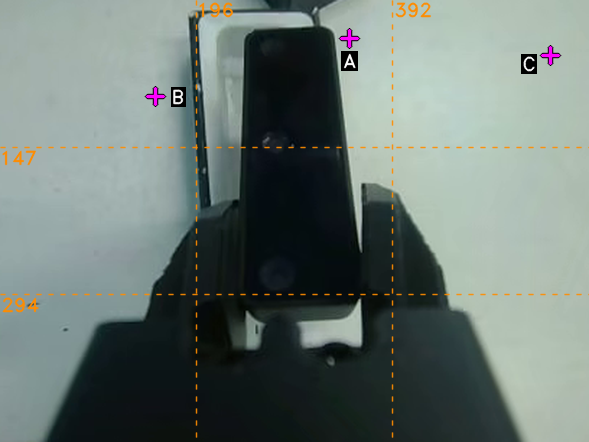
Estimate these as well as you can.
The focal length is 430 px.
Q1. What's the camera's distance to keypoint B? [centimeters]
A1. ~17.0 cm

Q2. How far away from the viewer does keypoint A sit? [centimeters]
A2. ~18.7 cm

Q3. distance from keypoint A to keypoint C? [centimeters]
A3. ~9.4 cm

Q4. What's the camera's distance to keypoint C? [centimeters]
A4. ~19.6 cm

